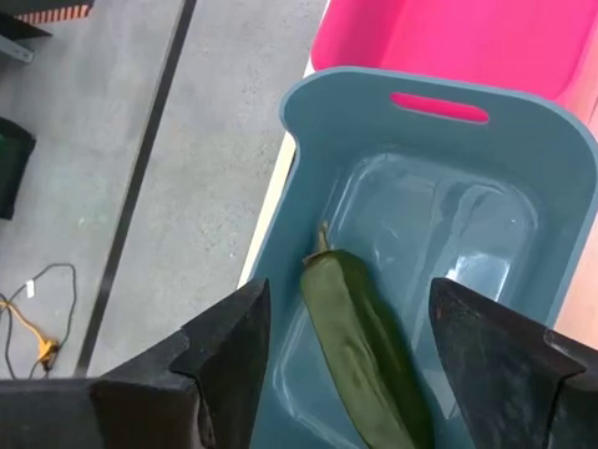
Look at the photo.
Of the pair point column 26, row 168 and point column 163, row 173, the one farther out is point column 26, row 168.
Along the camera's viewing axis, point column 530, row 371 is six centimetres out.
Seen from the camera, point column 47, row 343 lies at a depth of one hundred seventy-one centimetres.
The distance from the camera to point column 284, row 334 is twenty-six centimetres.
